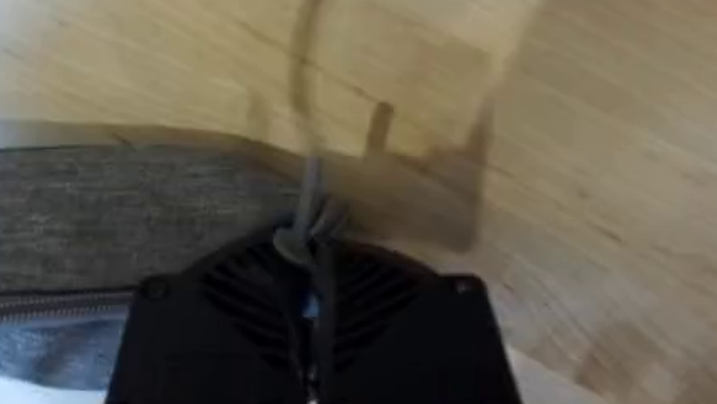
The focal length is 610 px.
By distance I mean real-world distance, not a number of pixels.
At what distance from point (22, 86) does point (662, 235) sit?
0.808 ft

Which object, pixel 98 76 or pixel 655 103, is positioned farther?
pixel 98 76

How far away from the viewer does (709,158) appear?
0.196m

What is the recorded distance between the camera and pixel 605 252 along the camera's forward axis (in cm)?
21.4

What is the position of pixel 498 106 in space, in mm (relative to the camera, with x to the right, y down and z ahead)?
(45, -31, 203)

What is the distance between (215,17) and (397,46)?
0.065 meters

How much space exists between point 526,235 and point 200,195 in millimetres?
115

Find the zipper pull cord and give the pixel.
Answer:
(314, 217)

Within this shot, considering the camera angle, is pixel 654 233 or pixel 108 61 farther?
pixel 108 61

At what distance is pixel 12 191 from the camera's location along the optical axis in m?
0.213

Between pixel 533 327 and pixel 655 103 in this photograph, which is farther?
pixel 533 327

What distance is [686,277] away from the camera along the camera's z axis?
21.1 centimetres

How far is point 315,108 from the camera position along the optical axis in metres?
0.217

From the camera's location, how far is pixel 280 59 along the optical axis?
0.213 meters

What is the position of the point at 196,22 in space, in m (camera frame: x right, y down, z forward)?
(-0.058, -0.064, 0.215)

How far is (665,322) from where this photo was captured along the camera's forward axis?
0.219 meters

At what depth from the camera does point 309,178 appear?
220 millimetres

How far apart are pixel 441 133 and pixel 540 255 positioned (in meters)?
0.056
